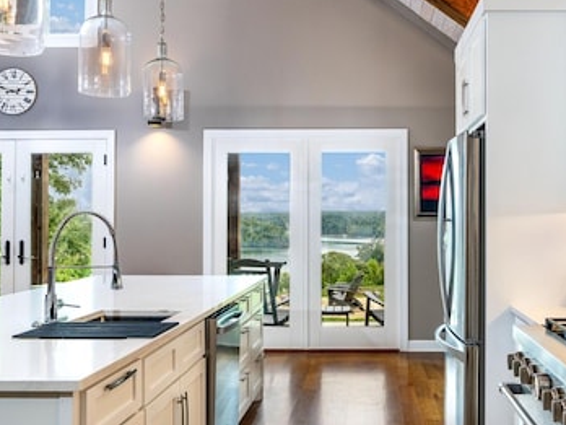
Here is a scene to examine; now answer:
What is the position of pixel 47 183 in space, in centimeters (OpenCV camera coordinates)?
(-226, -29, 614)

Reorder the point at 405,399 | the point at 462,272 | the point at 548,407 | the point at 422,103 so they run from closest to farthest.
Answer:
the point at 548,407 → the point at 462,272 → the point at 405,399 → the point at 422,103

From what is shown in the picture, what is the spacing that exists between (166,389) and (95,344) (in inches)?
15.9

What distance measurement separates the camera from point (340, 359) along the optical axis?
17.9 feet

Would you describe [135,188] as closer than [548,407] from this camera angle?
No

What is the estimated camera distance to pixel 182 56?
19.5ft

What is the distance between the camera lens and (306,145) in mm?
5759

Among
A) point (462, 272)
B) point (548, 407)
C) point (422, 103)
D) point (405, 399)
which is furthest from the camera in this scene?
point (422, 103)

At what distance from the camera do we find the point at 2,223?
6148 millimetres

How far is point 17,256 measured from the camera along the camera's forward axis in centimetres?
611

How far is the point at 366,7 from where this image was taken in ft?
18.5

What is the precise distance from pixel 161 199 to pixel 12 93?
5.90ft

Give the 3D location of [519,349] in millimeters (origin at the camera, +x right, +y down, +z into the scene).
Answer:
(936, 541, 2248)

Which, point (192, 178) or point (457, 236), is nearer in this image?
point (457, 236)

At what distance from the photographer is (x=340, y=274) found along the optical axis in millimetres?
5756

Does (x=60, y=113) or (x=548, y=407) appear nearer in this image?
(x=548, y=407)

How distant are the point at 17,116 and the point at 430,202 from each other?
162 inches

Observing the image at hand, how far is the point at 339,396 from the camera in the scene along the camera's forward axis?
4297 millimetres

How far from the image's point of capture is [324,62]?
225 inches

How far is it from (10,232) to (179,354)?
421 centimetres

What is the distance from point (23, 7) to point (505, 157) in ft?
7.45

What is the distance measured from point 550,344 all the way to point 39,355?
5.33ft

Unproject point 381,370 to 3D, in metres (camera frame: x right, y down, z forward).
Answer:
(0.85, 1.34, 4.98)
